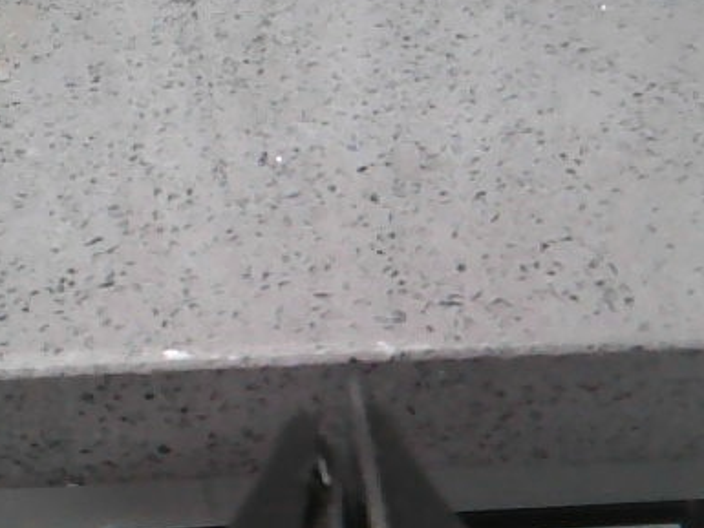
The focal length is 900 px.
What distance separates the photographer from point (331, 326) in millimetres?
172

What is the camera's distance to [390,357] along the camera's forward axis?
0.548 feet

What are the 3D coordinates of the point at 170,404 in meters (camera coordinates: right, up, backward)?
(-0.034, -0.027, -0.171)

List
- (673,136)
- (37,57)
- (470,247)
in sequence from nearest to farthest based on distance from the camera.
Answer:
(470,247) < (673,136) < (37,57)

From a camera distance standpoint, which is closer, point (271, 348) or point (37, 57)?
point (271, 348)

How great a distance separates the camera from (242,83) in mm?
236

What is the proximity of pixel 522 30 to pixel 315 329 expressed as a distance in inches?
4.92

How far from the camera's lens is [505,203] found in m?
0.197

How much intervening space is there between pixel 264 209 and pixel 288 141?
0.025 metres

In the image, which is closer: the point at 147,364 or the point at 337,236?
the point at 147,364

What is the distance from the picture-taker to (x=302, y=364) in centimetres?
16.7

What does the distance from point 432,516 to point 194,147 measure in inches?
5.74

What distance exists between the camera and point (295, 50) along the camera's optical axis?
248mm

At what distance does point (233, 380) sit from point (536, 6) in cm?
15.5

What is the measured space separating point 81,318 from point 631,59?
15.6 centimetres

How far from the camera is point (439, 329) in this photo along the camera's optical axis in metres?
0.171

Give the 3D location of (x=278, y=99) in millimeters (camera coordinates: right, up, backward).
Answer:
(-19, 42, -229)

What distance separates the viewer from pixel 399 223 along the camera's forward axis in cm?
19.3

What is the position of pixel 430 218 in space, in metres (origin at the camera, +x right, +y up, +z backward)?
(0.017, 0.010, -0.194)

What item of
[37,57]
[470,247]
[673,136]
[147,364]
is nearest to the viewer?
[147,364]

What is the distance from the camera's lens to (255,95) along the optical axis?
231mm

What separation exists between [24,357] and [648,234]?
0.127 m
